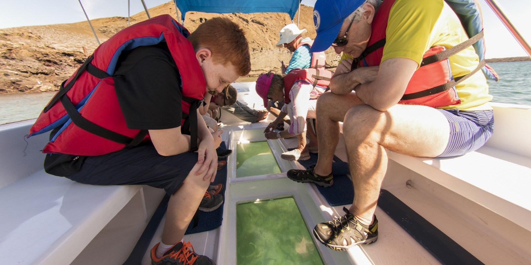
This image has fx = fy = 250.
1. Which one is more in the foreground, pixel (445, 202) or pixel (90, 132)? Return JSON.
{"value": "pixel (90, 132)"}
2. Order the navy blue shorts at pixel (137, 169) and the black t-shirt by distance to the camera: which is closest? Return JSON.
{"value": "black t-shirt"}
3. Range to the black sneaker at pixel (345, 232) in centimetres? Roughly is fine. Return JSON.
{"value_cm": 90}
